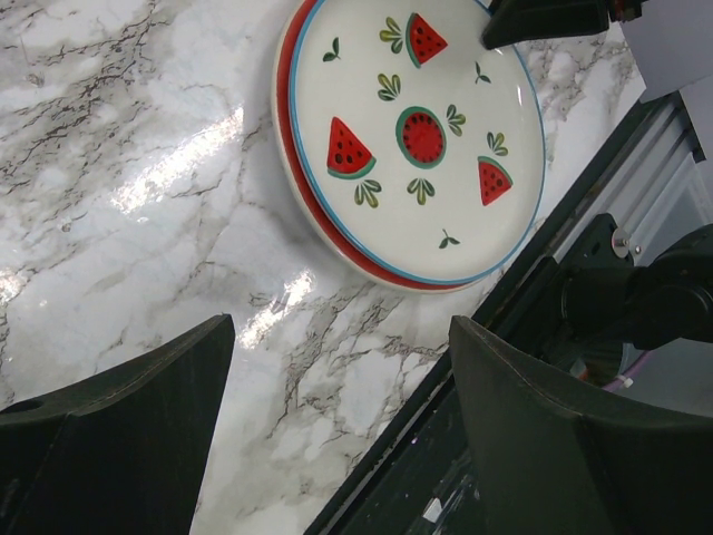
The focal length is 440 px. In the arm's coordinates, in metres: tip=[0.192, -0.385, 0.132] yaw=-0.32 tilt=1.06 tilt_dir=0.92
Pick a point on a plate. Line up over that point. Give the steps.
Plate: at (308, 203)
Spot straight below the gripper: (245, 322)
Gap right in the picture: about 0.024 m
Gap up in the picture: about 0.065 m
Picture right, in the arm's axes = (cos(yaw), sin(yaw)) = (cos(-0.32), sin(-0.32)) = (0.949, -0.315)
Picture up, in the arm's axes = (-sin(yaw), cos(yaw)) = (0.315, 0.949)
Move = gap right * picture right + gap up * picture up = 0.024 * (0.949, -0.315) + 0.065 * (0.315, 0.949) = (0.043, 0.054) m
Goal = tip + move = (0.192, -0.385) + (0.043, 0.054) = (0.235, -0.331) m
Length of the move = sqrt(0.043^2 + 0.054^2) = 0.069 m
Lined up to begin with (within 0.02 m)? 0.069 >= 0.02, so no
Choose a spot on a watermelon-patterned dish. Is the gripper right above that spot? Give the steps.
Watermelon-patterned dish: at (417, 123)
Spot straight below the gripper: (245, 322)
Gap right in the picture: about 0.104 m
Gap up in the picture: about 0.131 m
Picture right, in the arm's axes = (cos(yaw), sin(yaw)) = (cos(-0.32), sin(-0.32)) = (0.949, -0.315)
Picture up, in the arm's axes = (-sin(yaw), cos(yaw)) = (0.315, 0.949)
Move = gap right * picture right + gap up * picture up = 0.104 * (0.949, -0.315) + 0.131 * (0.315, 0.949) = (0.140, 0.092) m
Goal = tip + move = (0.192, -0.385) + (0.140, 0.092) = (0.332, -0.293) m
Length of the move = sqrt(0.140^2 + 0.092^2) = 0.168 m
Lined up (within 0.02 m)? 0.168 >= 0.02, so no
